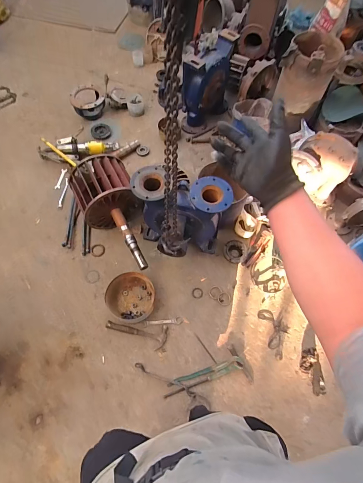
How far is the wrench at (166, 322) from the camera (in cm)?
149.7
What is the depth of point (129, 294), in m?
1.480
